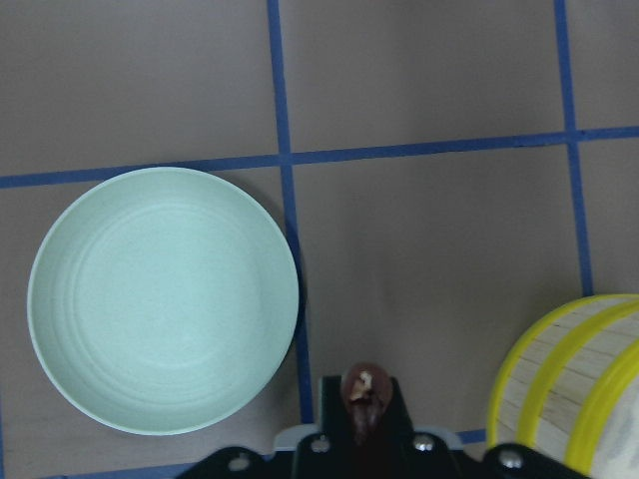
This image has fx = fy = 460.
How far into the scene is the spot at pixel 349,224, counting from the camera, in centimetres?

Approximately 38.2 centimetres

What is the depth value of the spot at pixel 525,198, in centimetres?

Approximately 39.0 centimetres

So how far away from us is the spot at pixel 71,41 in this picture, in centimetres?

Approximately 38.2 centimetres

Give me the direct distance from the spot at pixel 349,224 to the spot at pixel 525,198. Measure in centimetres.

Approximately 15.1 centimetres

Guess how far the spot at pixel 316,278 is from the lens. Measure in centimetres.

Approximately 37.8 centimetres

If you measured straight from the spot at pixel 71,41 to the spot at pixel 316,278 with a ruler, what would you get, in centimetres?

Approximately 28.3 centimetres

